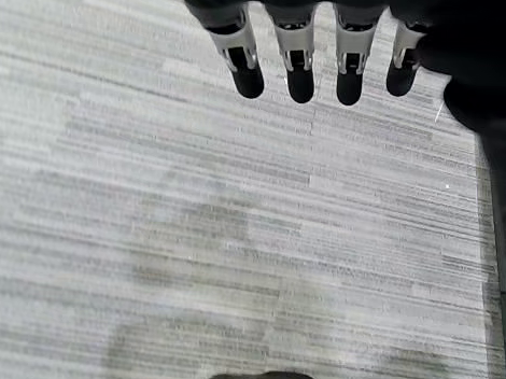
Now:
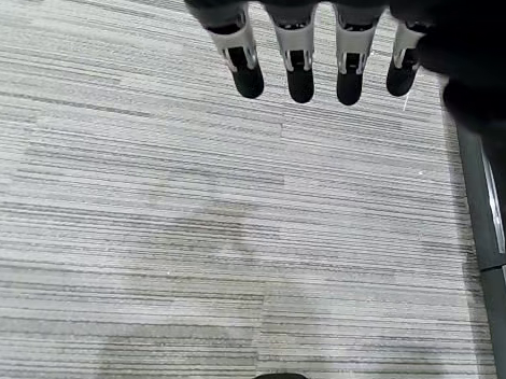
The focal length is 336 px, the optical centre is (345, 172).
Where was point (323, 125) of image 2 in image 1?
[353, 128]
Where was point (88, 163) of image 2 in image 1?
[124, 141]
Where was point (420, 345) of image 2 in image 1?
[432, 361]
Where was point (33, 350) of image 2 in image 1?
[53, 318]
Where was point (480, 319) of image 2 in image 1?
[496, 342]
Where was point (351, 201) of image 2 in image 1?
[374, 207]
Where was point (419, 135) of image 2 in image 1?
[449, 147]
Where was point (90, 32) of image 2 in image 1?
[139, 16]
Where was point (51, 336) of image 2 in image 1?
[71, 307]
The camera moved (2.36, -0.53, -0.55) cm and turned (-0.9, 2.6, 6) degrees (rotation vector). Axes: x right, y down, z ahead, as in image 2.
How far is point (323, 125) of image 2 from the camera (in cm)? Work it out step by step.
Match in image 1: (353, 128)
Lens distortion: small
With the camera's turn undone = (353, 128) rotated by (0.9, -2.6, -6) degrees = (333, 123)
Disparity in x = 333 - 323 = 10 px
Pixels from centre = 333 - 345 = -12 px
Depth = (focal length * move right - pixels from centre * move ahead) / disparity = (336 * 2.36 - (-12) * (-0.55)) / 10 = (792.96 - 6.6) / 10 = 786.36 / 10 = 78.6 cm
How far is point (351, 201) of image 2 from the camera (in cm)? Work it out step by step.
Match in image 1: (374, 207)
Lens distortion: small
With the camera's turn undone = (374, 207) rotated by (0.9, -2.6, -6) degrees = (362, 199)
Disparity in x = 362 - 351 = 11 px
Pixels from centre = 362 - 345 = 17 px
Depth = (focal length * move right - pixels from centre * move ahead) / disparity = (336 * 2.36 - 17 * (-0.55)) / 11 = (792.96 - (-9.35)) / 11 = 802.31 / 11 = 72.9 cm
